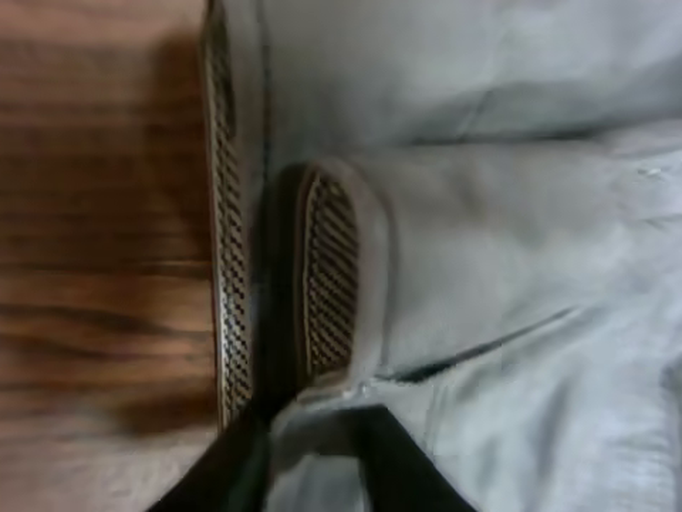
The extra depth of the surface at (665, 120) over the surface at (112, 307) is 4.9 cm.
Relative to the camera, the surface at (279, 434) sits at a depth of 9.1 cm.
The image puts the surface at (218, 376) at a depth of 9.8 cm.
